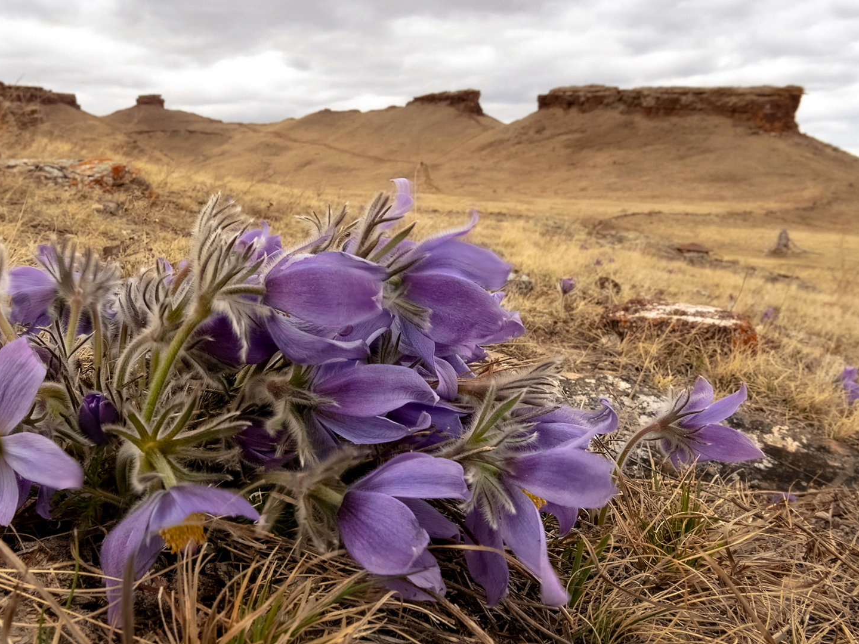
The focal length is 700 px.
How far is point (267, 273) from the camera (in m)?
0.211
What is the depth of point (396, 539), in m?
0.194
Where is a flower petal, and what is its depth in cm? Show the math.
Position in the image: (128, 550)
Edges: (109, 622), (155, 492)
Apparent size = √((155 − 109)² + (622 − 492)²) = 138 px
Physical size ≈ 4.0 cm
Depth = focal length × physical size ÷ apparent size = 700 × 4.0 ÷ 138 = 20.3 cm
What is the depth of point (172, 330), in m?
0.217
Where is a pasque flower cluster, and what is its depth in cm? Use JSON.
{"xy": [270, 399], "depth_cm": 21.9}
